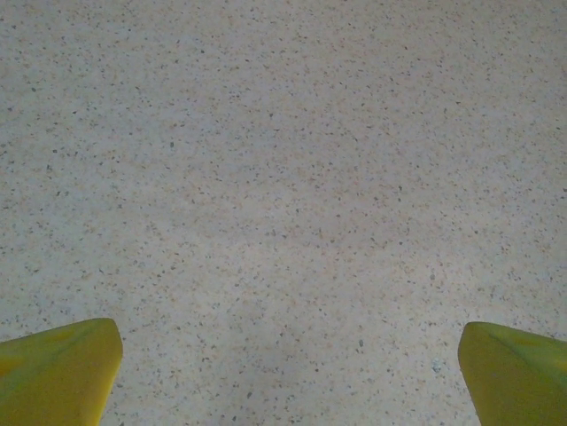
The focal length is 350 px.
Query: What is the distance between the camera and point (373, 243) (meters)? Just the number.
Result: 0.300
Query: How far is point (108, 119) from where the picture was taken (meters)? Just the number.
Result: 0.309
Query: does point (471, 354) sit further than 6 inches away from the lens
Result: no
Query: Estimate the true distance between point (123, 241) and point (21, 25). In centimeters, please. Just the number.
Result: 24.2
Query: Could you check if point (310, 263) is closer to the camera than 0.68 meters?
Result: yes
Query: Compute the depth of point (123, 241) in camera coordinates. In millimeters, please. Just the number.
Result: 280
